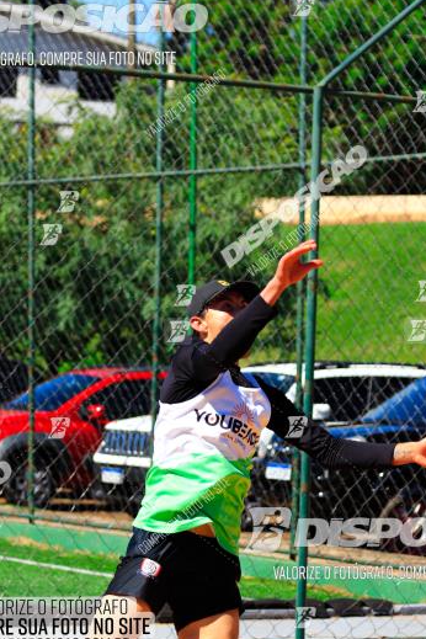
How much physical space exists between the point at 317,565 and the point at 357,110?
1138 cm

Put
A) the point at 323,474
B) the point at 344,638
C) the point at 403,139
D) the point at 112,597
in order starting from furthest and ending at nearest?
the point at 403,139 → the point at 323,474 → the point at 344,638 → the point at 112,597

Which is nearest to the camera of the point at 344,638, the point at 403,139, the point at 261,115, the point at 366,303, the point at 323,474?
the point at 344,638

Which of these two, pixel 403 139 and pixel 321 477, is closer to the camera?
pixel 321 477

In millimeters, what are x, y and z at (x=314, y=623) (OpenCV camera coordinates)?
(681, 2040, 10862)

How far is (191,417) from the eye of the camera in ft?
18.7

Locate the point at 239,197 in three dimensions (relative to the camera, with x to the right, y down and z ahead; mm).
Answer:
(370, -1698, 22763)

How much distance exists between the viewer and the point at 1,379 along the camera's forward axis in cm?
2032

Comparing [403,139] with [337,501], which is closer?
[337,501]

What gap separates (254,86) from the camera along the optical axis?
10.5 metres

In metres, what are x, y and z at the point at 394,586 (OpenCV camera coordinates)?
(1.44, 2.11, 12.81)

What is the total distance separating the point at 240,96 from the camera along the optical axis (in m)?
18.9

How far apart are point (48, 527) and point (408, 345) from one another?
16.1 metres

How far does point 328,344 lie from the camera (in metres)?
31.7

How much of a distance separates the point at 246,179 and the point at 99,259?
256 cm

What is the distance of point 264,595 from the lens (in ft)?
41.7

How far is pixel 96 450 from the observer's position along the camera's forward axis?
17.3 metres

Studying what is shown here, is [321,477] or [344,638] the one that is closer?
[344,638]

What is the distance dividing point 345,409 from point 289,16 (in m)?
3.94

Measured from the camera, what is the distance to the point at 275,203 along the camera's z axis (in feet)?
83.8

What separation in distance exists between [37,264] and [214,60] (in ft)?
18.6

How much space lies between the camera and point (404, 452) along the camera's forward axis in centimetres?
604

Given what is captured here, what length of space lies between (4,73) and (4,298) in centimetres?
853
